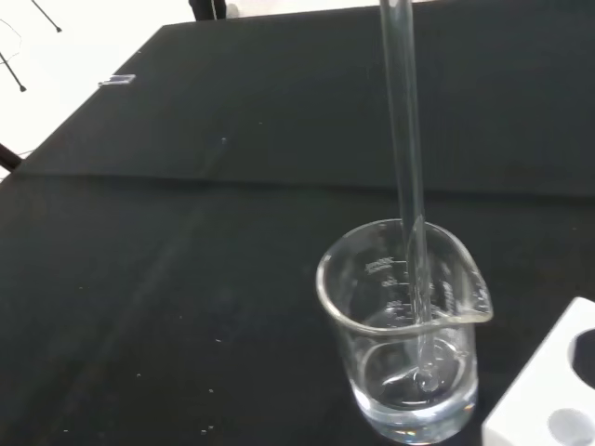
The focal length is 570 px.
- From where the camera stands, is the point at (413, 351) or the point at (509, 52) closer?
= point at (413, 351)
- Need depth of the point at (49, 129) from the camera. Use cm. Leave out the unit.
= 226.6
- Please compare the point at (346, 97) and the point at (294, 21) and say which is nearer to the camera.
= point at (346, 97)
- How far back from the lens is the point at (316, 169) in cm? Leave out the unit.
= 47.4
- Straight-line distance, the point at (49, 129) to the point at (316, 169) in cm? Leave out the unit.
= 208.0
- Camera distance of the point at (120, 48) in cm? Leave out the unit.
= 271.4
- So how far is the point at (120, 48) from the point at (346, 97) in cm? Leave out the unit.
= 245.0
